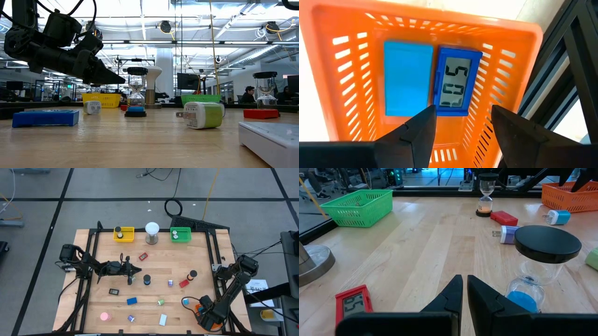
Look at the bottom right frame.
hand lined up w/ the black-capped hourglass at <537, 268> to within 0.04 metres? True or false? false
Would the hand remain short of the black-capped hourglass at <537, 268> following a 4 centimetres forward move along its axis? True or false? false
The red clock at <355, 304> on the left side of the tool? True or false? true
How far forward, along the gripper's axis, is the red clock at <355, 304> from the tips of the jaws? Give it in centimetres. Something like 4.8 centimetres.
